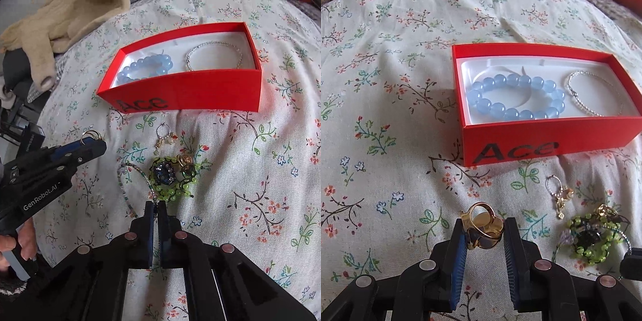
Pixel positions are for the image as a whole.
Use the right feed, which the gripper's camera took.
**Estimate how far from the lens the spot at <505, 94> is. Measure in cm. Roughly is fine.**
About 17 centimetres.

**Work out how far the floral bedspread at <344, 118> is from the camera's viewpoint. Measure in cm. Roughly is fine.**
About 18 centimetres.

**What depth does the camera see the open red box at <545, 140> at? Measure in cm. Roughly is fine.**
About 16 centimetres.

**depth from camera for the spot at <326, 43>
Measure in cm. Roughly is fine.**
About 26 centimetres.

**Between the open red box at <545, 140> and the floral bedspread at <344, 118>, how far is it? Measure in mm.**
About 188 millimetres.

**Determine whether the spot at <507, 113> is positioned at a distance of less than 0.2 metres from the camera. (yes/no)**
Yes.

